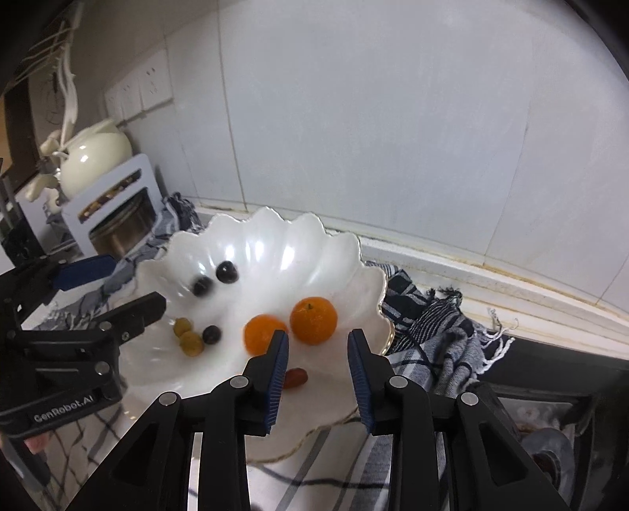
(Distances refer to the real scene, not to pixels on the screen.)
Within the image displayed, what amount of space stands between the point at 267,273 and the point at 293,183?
11.8 cm

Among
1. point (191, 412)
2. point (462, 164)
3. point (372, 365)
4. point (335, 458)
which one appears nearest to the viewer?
point (191, 412)

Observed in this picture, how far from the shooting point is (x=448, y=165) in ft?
0.674

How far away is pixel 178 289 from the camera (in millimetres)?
269

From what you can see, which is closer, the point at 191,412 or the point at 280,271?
the point at 191,412

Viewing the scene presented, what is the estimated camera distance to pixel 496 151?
0.171 m

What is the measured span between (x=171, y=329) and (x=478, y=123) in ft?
1.268

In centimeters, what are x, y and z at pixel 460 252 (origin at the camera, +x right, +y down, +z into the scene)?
(17.8, -0.6, 25.9)

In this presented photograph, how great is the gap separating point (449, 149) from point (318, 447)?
0.972ft

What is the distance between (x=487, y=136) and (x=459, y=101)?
42mm

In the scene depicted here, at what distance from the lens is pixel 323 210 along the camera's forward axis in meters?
0.308

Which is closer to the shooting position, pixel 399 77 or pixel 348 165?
pixel 399 77

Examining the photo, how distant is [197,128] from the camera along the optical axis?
29.0cm

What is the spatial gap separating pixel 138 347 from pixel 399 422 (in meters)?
0.249

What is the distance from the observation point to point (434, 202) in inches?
9.37

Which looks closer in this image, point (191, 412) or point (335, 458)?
point (191, 412)

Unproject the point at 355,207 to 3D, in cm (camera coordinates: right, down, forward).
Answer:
(4.9, -5.7, 28.6)

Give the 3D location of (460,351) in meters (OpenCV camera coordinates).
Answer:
(0.136, 0.087, 0.183)

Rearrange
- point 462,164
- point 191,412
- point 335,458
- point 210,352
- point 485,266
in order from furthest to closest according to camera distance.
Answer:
point 485,266 > point 210,352 > point 462,164 > point 335,458 > point 191,412

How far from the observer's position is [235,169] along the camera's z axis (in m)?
0.317

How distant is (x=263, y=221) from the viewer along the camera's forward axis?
0.309 meters

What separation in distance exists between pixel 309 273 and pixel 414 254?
0.129 metres

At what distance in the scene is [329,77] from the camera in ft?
0.638
